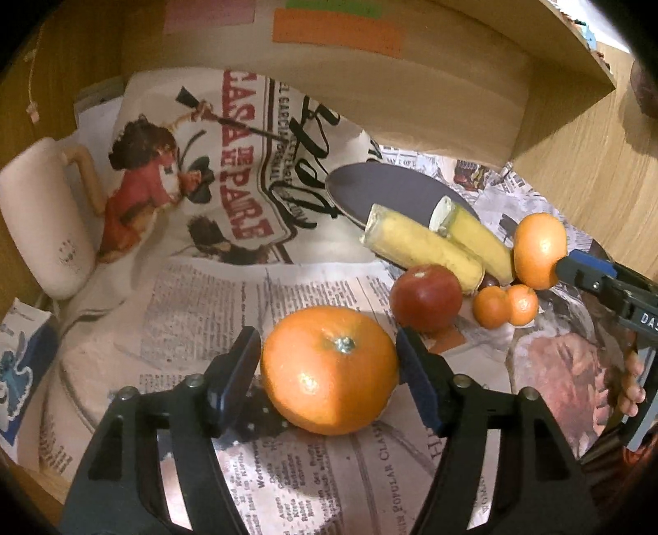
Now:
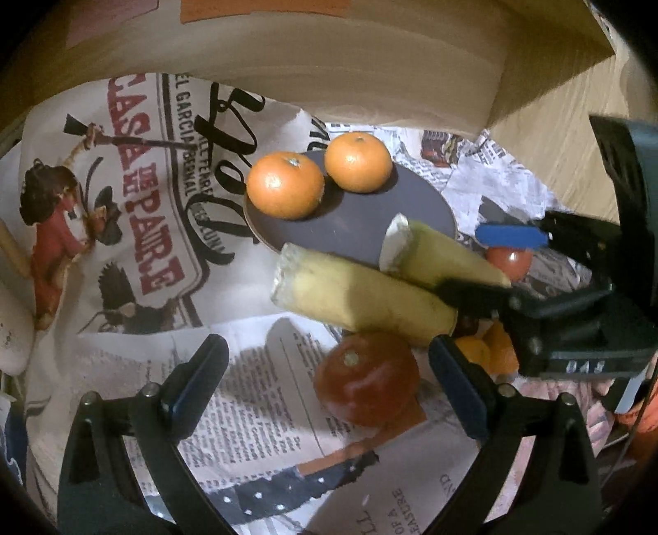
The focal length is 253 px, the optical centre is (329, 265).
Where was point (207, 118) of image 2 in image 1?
[299, 121]
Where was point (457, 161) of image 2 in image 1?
[483, 188]
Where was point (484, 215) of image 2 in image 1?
[504, 227]
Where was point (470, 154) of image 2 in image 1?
[494, 183]
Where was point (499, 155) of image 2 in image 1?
[519, 185]
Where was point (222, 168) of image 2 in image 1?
[301, 164]
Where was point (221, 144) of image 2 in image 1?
[305, 144]
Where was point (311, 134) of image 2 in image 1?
[369, 151]
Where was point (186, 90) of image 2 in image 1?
[286, 96]
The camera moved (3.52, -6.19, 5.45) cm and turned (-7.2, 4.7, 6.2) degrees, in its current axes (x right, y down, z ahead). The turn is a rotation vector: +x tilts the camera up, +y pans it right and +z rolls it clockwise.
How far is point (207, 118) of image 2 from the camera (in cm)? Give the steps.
Match in image 1: (299, 121)
Lens distortion: too large to triangulate
Estimated depth ≈ 18.4 cm
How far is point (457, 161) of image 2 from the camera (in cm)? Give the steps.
Match in image 1: (483, 188)
Lens distortion: too large to triangulate
Estimated depth ≈ 38.7 cm
